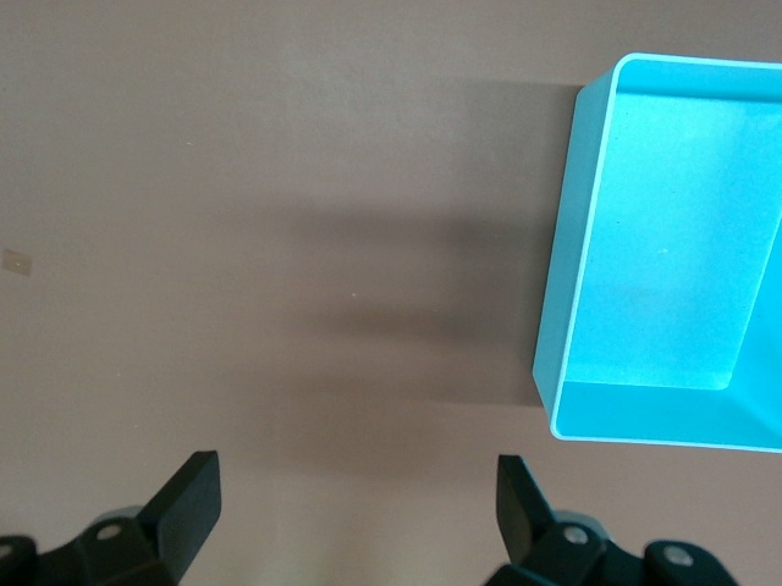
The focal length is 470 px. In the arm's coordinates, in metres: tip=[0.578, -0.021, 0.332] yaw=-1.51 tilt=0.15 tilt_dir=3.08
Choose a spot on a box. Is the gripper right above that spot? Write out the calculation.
Box: at (587, 244)
Going straight down, the gripper lands at: (385, 268)
Offset right in the image ≈ 0.167 m
Offset up in the image ≈ 0.038 m
Image right, in the arm's axes = (cos(yaw), sin(yaw)) = (cos(-1.51), sin(-1.51)) = (0.061, -0.998)
Image up, in the arm's axes = (-sin(yaw), cos(yaw)) = (0.998, 0.061)
Move = offset right × image right + offset up × image up = 0.167 × (0.061, -0.998) + 0.038 × (0.998, 0.061) = (0.048, -0.164) m
Goal = tip + move = (0.578, -0.021) + (0.048, -0.164) = (0.626, -0.185) m
Distance to move = √(0.048² + (-0.164)²) = 0.171 m
Lined up (within 0.02 m)? 0.171 ≥ 0.02, so no
